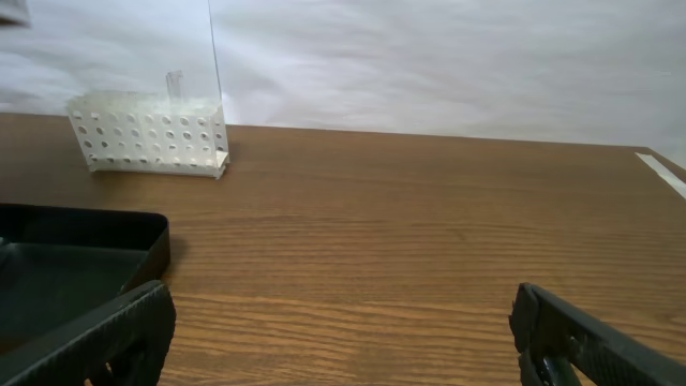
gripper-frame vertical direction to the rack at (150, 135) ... down
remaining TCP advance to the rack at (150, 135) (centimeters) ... 35.3
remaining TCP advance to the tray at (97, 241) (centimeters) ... 20.7
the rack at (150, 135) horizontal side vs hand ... left
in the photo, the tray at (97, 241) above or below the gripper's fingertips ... above
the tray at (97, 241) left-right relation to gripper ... left
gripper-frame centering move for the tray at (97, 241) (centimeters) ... 24.9 left; 13.1 down
